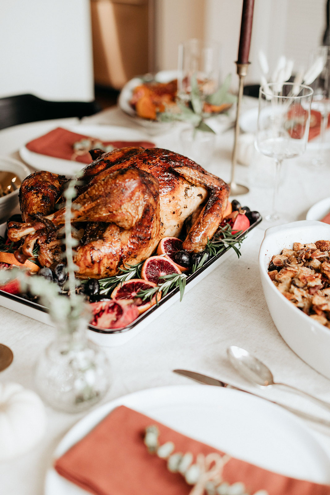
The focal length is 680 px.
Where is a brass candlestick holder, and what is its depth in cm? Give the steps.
Location: (234, 160)
Endpoints: (235, 195), (241, 64)
Apparent span = √((241 - 235)² + (195 - 64)²) = 131 px
True span ≈ 24.6 cm
Depth = focal length × true span / apparent span = 680 × 24.6 / 131 = 127.7 cm
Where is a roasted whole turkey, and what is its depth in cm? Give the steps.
Location: (121, 210)
Endpoints: (8, 232), (227, 189)
Apparent span = √((227 - 8)² + (232 - 189)²) = 223 px
True span ≈ 32.0 cm
Depth = focal length × true span / apparent span = 680 × 32.0 / 223 = 97.6 cm
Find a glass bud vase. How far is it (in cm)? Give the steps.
Location: (72, 370)
Endpoints: (71, 412), (75, 321)
Apparent span = √((75 - 71)² + (412 - 321)²) = 91 px
True span ≈ 10.5 cm
Depth = focal length × true span / apparent span = 680 × 10.5 / 91 = 78.5 cm
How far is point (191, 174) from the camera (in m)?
1.037
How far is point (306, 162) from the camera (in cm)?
141.2
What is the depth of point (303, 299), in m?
0.877
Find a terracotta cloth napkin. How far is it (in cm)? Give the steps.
Location: (67, 141)
Endpoints: (25, 145), (154, 145)
Apparent span = 154 - 25 = 129 px
True span ≈ 25.7 cm
Depth = focal length × true span / apparent span = 680 × 25.7 / 129 = 135.5 cm
